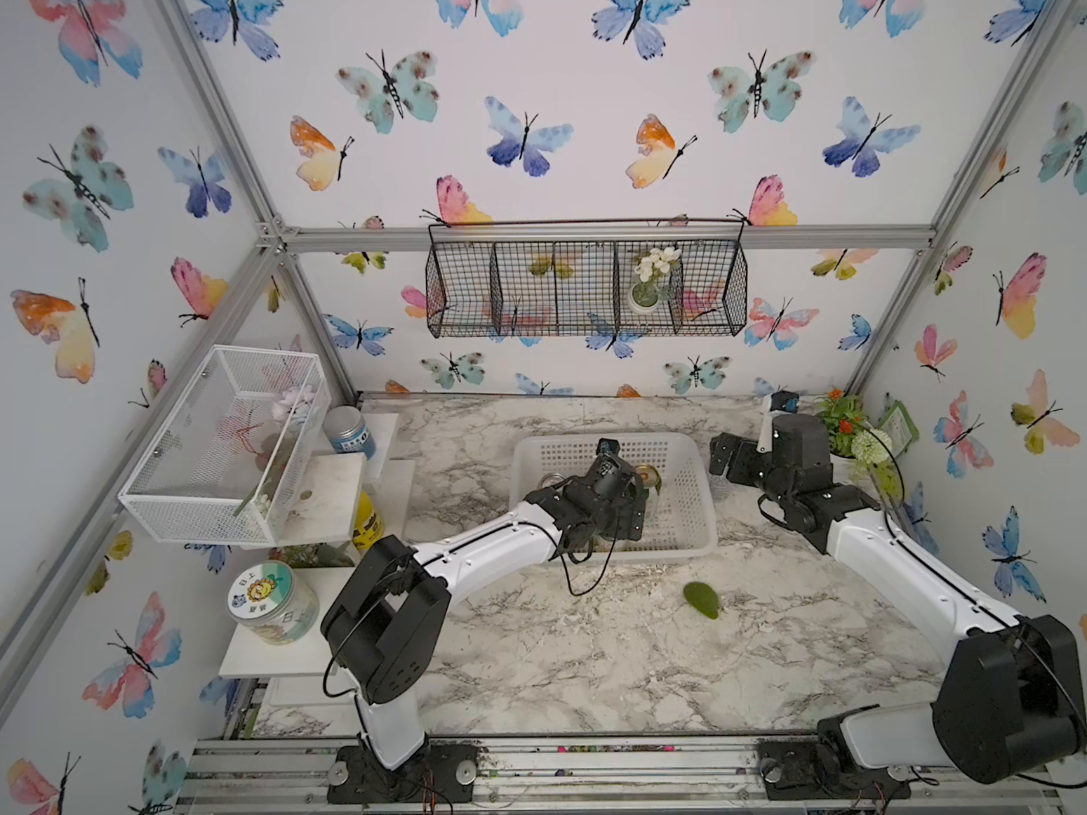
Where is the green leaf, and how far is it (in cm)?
(704, 600), 91.1 cm
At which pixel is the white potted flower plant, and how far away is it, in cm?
(852, 442), 96.2 cm
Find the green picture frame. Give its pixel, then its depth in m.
(899, 422), 1.104 m
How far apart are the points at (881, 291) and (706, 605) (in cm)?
72.1
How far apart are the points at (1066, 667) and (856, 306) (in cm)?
82.0
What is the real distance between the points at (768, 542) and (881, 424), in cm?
42.0
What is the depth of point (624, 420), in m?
1.19
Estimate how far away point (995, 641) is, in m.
0.44
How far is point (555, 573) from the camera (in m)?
0.95
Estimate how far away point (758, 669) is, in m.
0.85
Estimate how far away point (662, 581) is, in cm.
94.6
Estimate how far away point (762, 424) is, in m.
1.18
